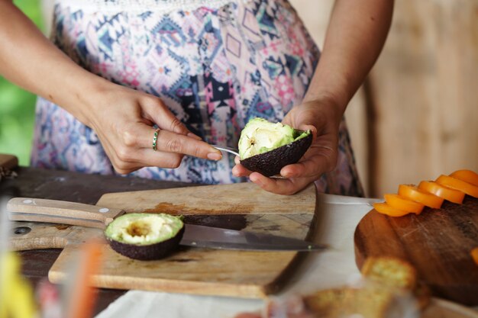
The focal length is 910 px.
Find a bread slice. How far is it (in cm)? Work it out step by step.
Pixel: (390, 272)
Edges: (363, 265), (416, 279)
Apparent size = √((416 − 363)² + (279 − 265)²) = 55 px
True size ≈ 4.9 cm
Distance from the camera = focal length × true size / apparent size = 910 × 4.9 / 55 = 81.1 cm
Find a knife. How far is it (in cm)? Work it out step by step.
Pixel: (188, 239)
Edges: (7, 204), (325, 248)
Apparent size = √((325 − 7)² + (248 − 204)²) = 321 px
True size ≈ 34.0 cm
Distance from the camera = focal length × true size / apparent size = 910 × 34.0 / 321 = 96.4 cm
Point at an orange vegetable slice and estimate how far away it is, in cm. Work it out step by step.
Pixel: (420, 196)
Edges: (398, 187), (441, 203)
Apparent size = √((441 − 398)² + (203 − 187)²) = 46 px
True size ≈ 4.7 cm
Distance from the camera = focal length × true size / apparent size = 910 × 4.7 / 46 = 93.0 cm
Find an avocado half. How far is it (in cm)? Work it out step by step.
Pixel: (145, 235)
Edges: (106, 236), (183, 232)
Apparent size = √((183 − 106)² + (236 − 232)²) = 77 px
True size ≈ 7.5 cm
Distance from the camera = focal length × true size / apparent size = 910 × 7.5 / 77 = 88.6 cm
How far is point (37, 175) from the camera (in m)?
1.14
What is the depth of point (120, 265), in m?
0.88
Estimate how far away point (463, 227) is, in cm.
91.5
